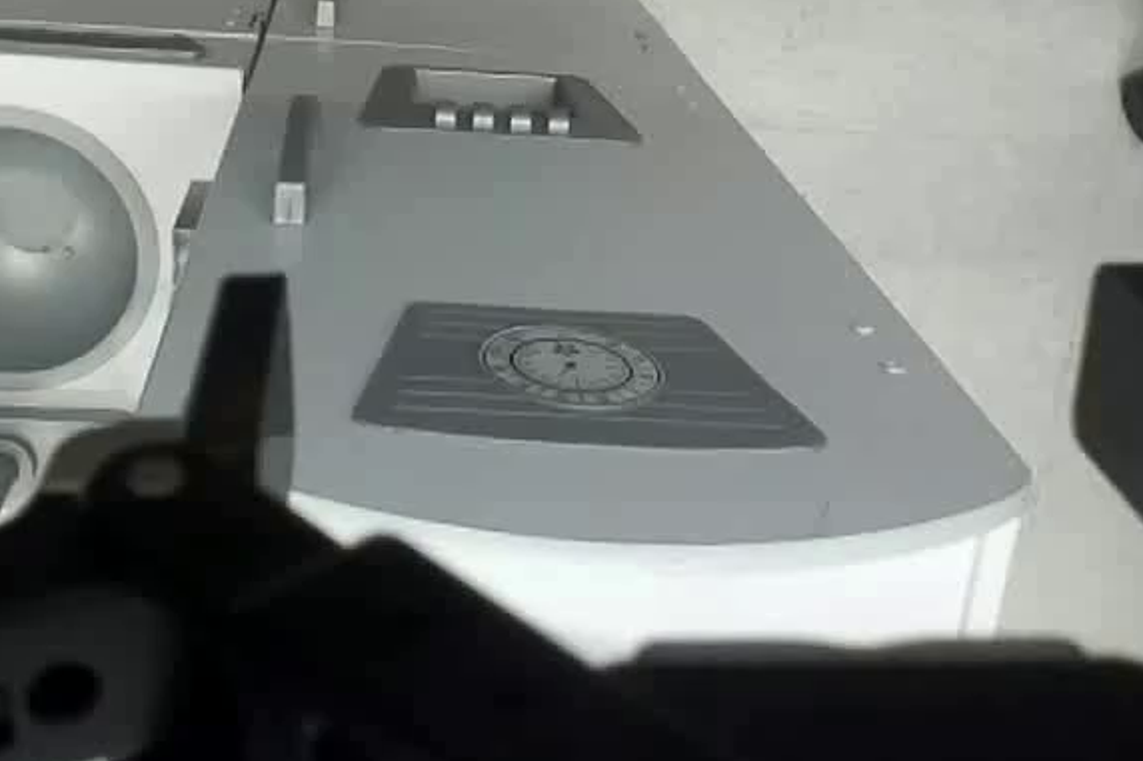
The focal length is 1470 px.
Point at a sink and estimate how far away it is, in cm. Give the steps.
Location: (16, 254)
Edge pixels: (7, 110), (7, 382)
Apparent size = 382 - 110 = 272 px
Real size: about 15.5 cm
Depth = focal length * real size / apparent size = 1470 * 15.5 / 272 = 83.8 cm
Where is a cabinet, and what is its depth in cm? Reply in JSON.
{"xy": [592, 226], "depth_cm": 53.8}
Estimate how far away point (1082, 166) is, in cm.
131.0
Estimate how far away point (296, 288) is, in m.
0.47
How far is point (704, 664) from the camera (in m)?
0.10
